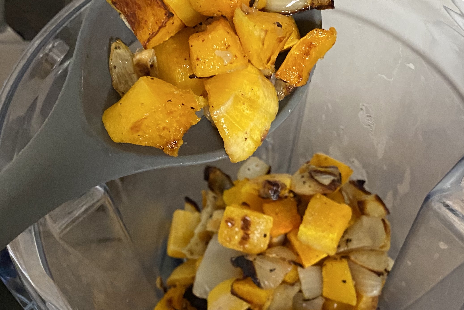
From the lens, the roasted butternut squash cube at pixel column 152, row 115 is about 29.5 centimeters away.
Seen from the camera, of the spatula head at pixel column 105, row 93 and the spot at column 339, row 214 the further one is the spot at column 339, row 214.
The 3D distance between the roasted butternut squash cube at pixel column 152, row 115 and the spatula head at pixel column 105, row 93 comes to 3.0 centimeters.
The distance between the lens and the pile of roasted vegetables at pixel column 212, row 37 is 28.6 centimeters.
The spot at column 101, row 66 has a depth from the camera of 31.5 centimeters.
The real-world distance between the pile of roasted vegetables at pixel column 212, row 37 and the spot at column 339, row 214 is approximately 12.6 centimeters.
